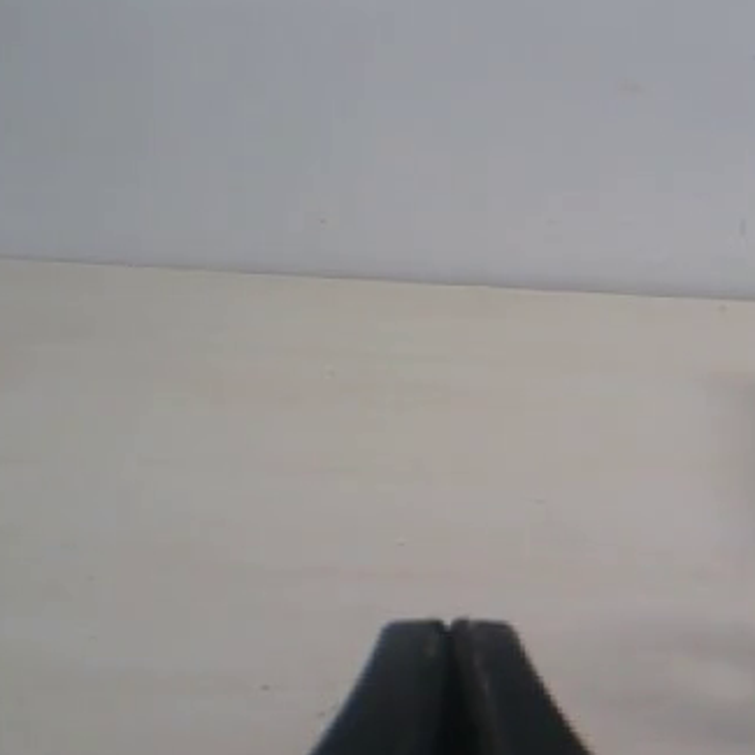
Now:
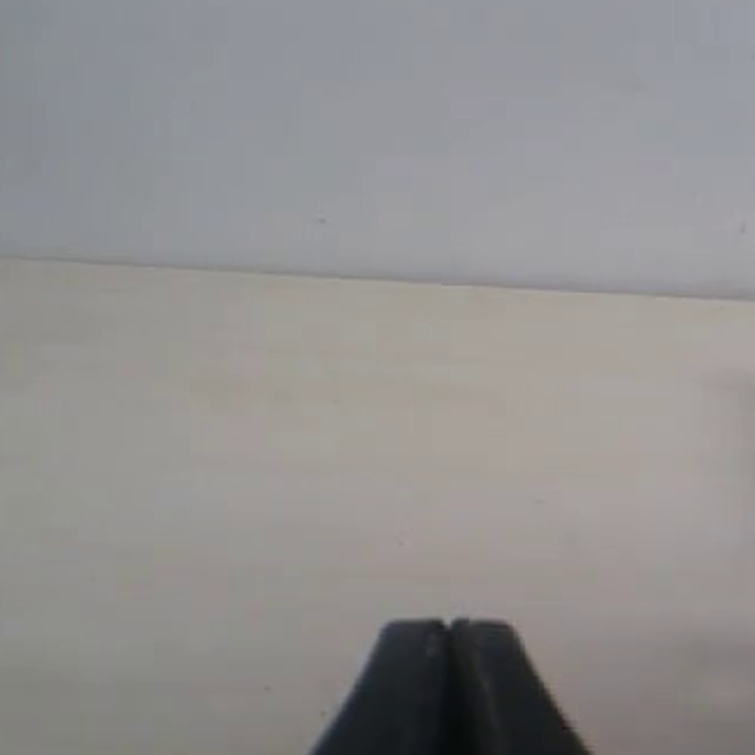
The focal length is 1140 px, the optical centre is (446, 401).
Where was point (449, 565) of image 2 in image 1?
[447, 566]
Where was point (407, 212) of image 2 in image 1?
[406, 213]
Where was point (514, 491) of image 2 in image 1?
[512, 491]
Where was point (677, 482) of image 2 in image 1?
[675, 482]
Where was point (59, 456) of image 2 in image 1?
[57, 457]
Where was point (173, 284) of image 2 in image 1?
[171, 285]
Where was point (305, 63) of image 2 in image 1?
[303, 65]
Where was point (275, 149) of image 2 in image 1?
[273, 151]
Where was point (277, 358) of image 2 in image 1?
[275, 359]
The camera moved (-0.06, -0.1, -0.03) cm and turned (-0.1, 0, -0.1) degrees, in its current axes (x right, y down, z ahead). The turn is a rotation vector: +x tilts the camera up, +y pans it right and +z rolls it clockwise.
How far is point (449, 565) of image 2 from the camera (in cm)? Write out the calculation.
Match in image 1: (447, 566)
Lens distortion: small
Corrected for the turn = (447, 566) rotated by (0.1, 0, 0.1) degrees = (447, 564)
Shift in x = 447 - 449 = -2 px, too small to triangulate
Depth by eye ≈ 45.6 cm
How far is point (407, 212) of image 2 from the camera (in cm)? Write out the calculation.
Match in image 1: (406, 213)
Lens distortion: small
Corrected for the turn = (406, 213) rotated by (0.1, 0, 0.1) degrees = (406, 211)
Shift in x = 406 - 407 = -1 px, too small to triangulate
Depth by eye ≈ 67.9 cm
